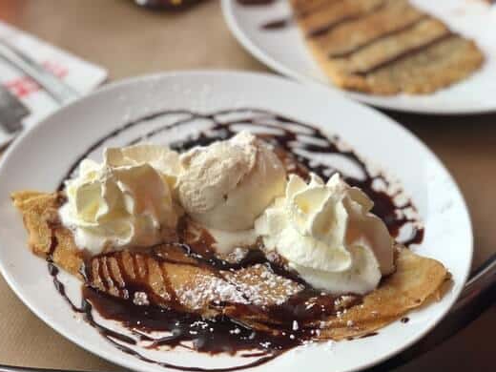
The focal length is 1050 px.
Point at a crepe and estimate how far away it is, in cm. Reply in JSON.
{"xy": [226, 282], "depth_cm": 54.7}
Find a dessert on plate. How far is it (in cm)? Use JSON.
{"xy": [226, 249], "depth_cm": 56.8}
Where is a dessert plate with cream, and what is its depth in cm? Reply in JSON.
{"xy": [230, 228], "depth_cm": 57.4}
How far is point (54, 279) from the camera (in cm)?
53.8
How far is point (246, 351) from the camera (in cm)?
51.1
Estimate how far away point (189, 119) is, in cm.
65.8
